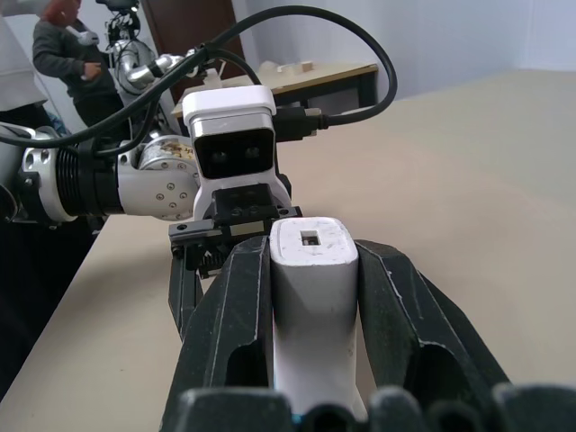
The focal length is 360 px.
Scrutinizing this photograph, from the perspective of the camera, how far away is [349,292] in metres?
0.087

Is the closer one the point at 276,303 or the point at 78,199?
the point at 276,303

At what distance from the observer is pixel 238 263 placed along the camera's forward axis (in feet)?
0.253

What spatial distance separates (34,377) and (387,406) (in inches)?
9.79

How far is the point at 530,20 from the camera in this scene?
712 mm

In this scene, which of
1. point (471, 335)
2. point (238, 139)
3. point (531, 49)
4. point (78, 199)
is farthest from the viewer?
point (531, 49)

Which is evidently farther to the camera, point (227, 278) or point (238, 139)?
point (238, 139)

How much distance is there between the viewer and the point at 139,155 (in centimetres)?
27.1

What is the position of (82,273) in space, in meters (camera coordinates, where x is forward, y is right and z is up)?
(0.329, -0.187, -0.054)

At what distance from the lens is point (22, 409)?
19.5cm

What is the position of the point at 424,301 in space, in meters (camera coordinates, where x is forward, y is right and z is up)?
(0.066, 0.026, -0.016)

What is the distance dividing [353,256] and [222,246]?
0.388 ft

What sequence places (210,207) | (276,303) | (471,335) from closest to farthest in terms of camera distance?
(471,335) → (276,303) → (210,207)

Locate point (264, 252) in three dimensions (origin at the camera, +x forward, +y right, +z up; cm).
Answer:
(8.4, -0.4, -0.9)

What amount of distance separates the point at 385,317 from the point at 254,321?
0.088 feet

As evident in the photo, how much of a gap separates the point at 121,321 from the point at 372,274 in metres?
0.226

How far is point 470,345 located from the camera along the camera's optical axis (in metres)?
0.060

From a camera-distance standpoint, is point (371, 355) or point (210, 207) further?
point (210, 207)

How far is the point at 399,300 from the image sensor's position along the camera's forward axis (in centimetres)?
6.6

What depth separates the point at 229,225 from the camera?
0.617ft

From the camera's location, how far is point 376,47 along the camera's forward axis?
246mm

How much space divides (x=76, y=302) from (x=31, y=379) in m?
0.078

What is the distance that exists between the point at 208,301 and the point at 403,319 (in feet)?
0.117
